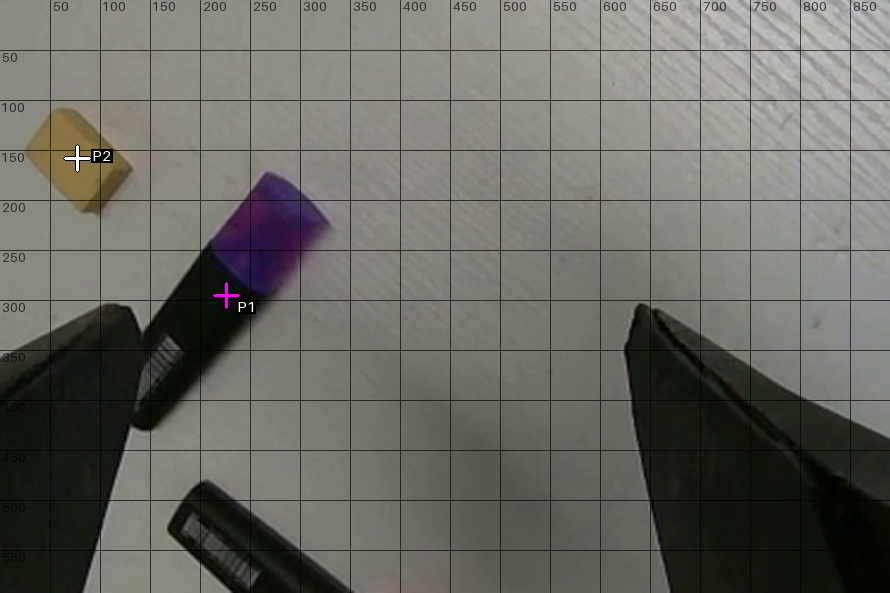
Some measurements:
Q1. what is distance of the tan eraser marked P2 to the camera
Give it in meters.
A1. 0.33 m.

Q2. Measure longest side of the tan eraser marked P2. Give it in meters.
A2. Estimated 0.03 m.

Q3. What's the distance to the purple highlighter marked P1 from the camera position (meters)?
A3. Its depth is about 0.31 m.

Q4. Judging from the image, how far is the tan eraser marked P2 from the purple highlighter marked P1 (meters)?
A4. Roughly 0.07 m.

